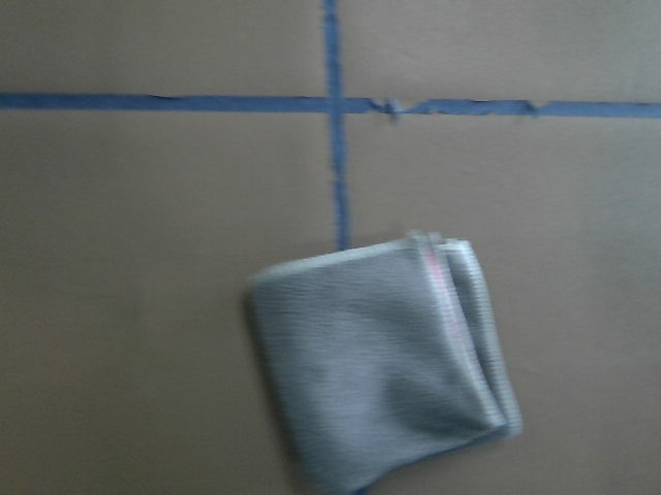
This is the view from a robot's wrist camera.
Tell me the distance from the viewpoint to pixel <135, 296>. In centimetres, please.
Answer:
27.6 cm.
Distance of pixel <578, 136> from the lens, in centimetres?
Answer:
31.1 cm.
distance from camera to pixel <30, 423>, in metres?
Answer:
0.265 m.
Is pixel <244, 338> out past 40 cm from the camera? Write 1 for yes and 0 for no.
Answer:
0
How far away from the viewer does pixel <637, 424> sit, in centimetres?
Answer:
29.5 cm.
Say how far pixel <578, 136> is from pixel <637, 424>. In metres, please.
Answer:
0.185 m.
